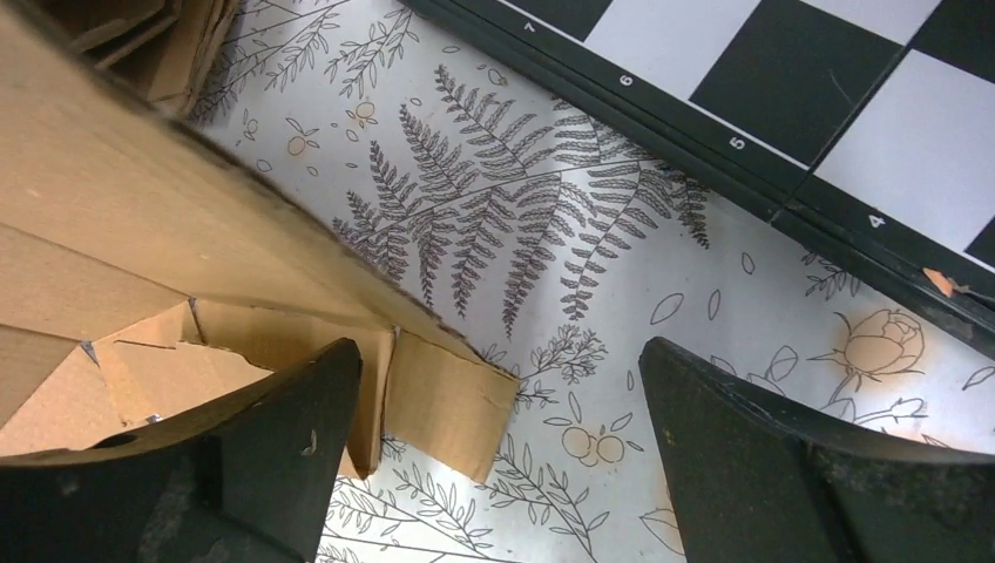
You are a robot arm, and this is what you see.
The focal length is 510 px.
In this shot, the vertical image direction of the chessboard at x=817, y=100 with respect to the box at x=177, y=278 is up.
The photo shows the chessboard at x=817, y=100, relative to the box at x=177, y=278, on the right.
